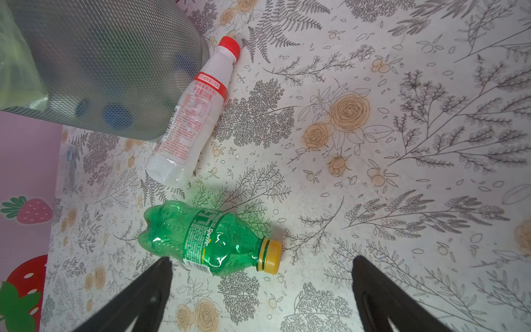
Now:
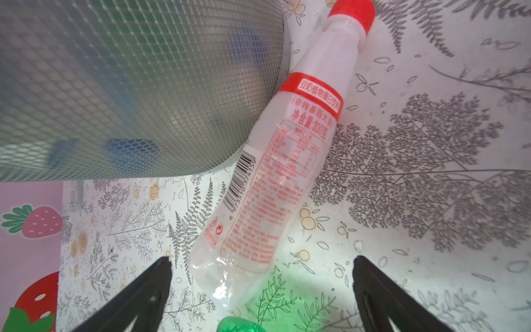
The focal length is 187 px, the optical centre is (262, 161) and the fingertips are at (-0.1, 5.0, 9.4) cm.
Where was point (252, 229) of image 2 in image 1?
[175, 141]
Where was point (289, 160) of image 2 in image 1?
[191, 108]
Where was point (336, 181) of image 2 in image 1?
[228, 127]
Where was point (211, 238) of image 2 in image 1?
[156, 150]
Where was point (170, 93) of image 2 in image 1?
[140, 87]
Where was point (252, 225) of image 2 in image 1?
[175, 139]
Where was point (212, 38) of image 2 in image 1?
[165, 58]
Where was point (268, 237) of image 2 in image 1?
[184, 146]
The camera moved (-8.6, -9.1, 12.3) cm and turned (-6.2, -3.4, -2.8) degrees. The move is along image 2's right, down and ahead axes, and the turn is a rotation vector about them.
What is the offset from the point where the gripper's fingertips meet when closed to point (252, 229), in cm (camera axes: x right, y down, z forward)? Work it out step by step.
Same point in image 1: (175, 141)
Lens distortion: small
Corrected for the turn = (175, 141) rotated by (6.2, 3.4, 2.8) degrees = (188, 117)
Parallax in y = 117 − 229 = -112 px
Pixels from centre = 117 − 161 = -44 px
Depth = (focal length × move down − pixels from centre × move ahead) / parallax = (187 × (-9.1) − (-44) × 12.3) / (-112) = (-1701.7 − (-541.2)) / (-112) = -1160.5 / (-112) = 10.4 cm
Right of the camera ≈ -0.6 cm
Down from the camera ≈ 3.5 cm
From the fingertips = (right, down, depth) − fingertips = (-0.6, 3.5, 10.4) − (-0.1, 5.0, 9.4) = (-0.5, -1.5, 1.0) cm
Between the fingers? no
